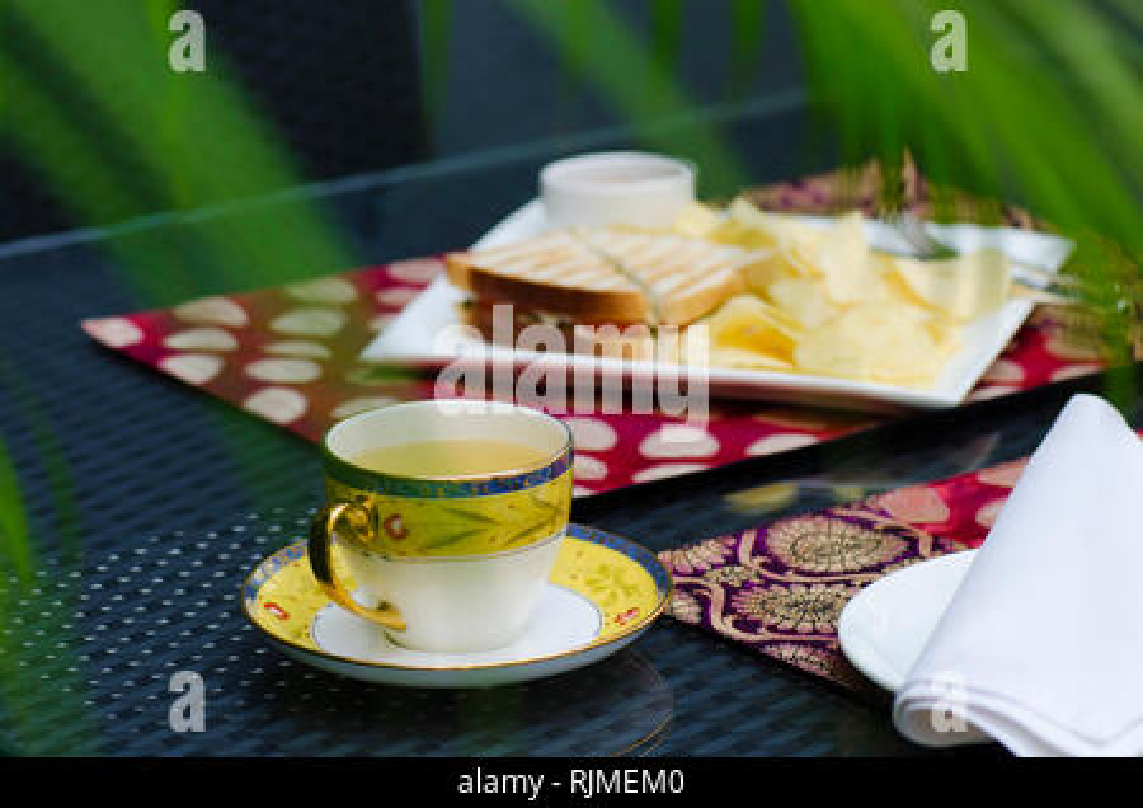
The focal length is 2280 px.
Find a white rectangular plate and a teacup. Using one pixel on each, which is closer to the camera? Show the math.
White rectangular plate: pixel (742, 384), depth ≈ 100.3 cm
Teacup: pixel (443, 519), depth ≈ 73.5 cm
Depths: 73.5 < 100.3
Closer: teacup
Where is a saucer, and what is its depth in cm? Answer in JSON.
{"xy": [547, 646], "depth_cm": 76.5}
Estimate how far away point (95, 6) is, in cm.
42.6
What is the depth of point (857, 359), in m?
1.007
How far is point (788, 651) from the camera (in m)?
0.759
